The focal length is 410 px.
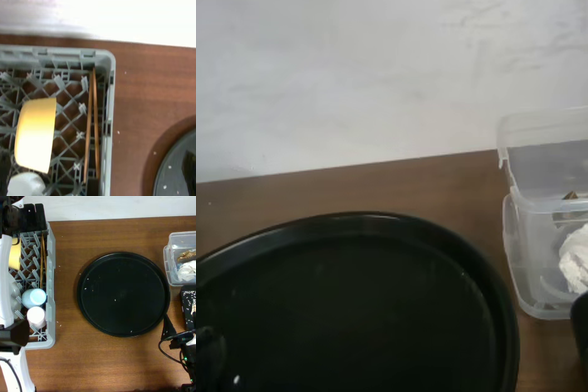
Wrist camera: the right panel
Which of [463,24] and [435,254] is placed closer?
[435,254]

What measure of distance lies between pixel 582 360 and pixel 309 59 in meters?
0.506

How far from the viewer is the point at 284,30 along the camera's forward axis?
574 mm

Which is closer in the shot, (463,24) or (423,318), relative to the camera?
(423,318)

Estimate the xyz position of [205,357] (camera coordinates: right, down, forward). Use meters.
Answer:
(-0.040, 0.035, 0.089)

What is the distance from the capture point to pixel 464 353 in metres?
0.293

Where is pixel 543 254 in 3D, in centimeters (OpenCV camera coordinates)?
(10.8, 4.1, 28.3)

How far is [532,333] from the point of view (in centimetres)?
30.0

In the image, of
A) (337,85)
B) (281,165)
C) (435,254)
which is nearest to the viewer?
(435,254)

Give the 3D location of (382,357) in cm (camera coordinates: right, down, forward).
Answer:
(-0.7, 12.2, 30.6)

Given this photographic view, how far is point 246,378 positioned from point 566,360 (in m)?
0.237

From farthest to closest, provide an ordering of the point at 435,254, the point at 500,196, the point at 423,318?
the point at 500,196
the point at 435,254
the point at 423,318

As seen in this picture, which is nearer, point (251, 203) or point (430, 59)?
point (430, 59)

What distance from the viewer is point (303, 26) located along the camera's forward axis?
567 millimetres

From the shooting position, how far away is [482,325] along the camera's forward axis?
311mm

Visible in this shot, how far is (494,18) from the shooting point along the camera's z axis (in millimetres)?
520

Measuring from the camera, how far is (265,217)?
0.558m

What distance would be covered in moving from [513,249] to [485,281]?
0.047 metres

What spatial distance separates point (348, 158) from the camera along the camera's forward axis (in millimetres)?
655

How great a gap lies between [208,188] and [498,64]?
1.636 ft

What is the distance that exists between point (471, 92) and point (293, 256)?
329 millimetres

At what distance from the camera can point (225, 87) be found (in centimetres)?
63.0

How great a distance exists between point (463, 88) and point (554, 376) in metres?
0.409
